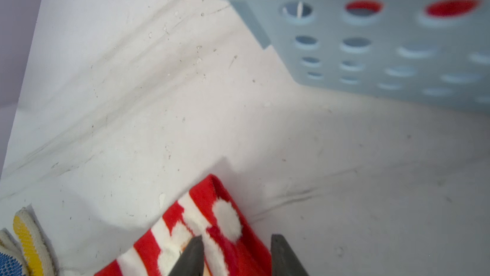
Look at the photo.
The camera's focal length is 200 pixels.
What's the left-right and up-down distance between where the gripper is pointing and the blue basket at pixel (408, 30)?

4.5 cm right, 8.7 cm up

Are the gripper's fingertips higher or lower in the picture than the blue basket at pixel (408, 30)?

lower

